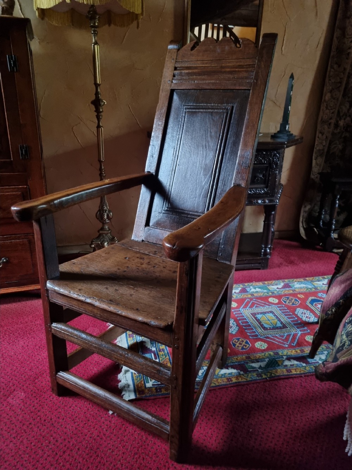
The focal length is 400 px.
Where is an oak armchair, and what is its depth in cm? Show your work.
Position in the image: (163, 238)
Edges: (111, 409), (229, 41)
Size in the image = √((229 − 111)² + (409 − 41)²) = 386 px
Real size ≈ 123.3 cm
Distance from the camera = focal length × real size / size in the image = 400 × 123.3 / 386 = 127.8 cm
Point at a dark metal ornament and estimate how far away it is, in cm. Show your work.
Position in the image: (286, 115)
Edges: (282, 140), (292, 73)
Size in the image = √((292 − 282)² + (140 − 73)²) = 68 px
Real size ≈ 35.0 cm
Distance from the camera = focal length × real size / size in the image = 400 × 35.0 / 68 = 205.9 cm
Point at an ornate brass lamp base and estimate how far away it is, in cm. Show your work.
Position in the image: (98, 108)
Edges: (92, 4), (104, 247)
Size in the image = √((104 − 92)² + (247 − 4)²) = 243 px
Real size ≈ 117.5 cm
Distance from the camera = focal length × real size / size in the image = 400 × 117.5 / 243 = 193.4 cm
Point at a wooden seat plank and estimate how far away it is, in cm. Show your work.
Position in the image: (137, 283)
Edges: (48, 280), (223, 289)
Size in the image = √((223 − 48)² + (289 − 280)²) = 175 px
Real size ≈ 51.3 cm
Distance from the camera = focal length × real size / size in the image = 400 × 51.3 / 175 = 117.3 cm
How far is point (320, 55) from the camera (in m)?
2.256
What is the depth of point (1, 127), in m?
1.588
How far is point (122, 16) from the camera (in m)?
1.757
